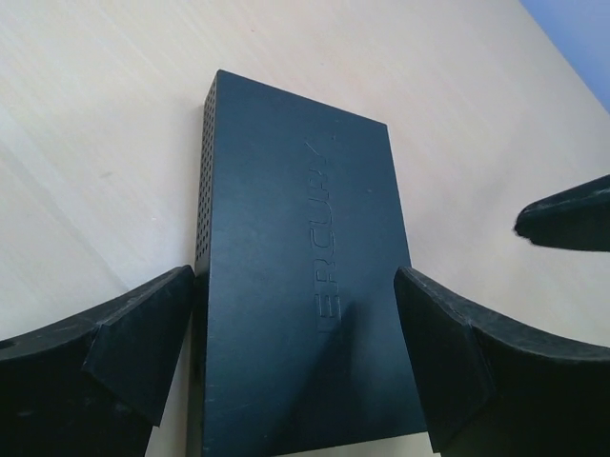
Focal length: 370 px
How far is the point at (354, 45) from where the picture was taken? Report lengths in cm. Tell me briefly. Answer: The distance between the lens and the point at (354, 45) is 26.7 centimetres.
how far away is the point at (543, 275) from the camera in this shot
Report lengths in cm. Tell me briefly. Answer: The depth of the point at (543, 275) is 27.9 centimetres.
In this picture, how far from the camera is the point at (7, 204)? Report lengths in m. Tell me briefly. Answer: In this image, the depth of the point at (7, 204) is roughly 0.130 metres.
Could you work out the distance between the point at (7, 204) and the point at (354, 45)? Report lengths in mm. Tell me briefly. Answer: The point at (354, 45) lies at a distance from the point at (7, 204) of about 233 millimetres.
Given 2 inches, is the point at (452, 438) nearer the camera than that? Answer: No
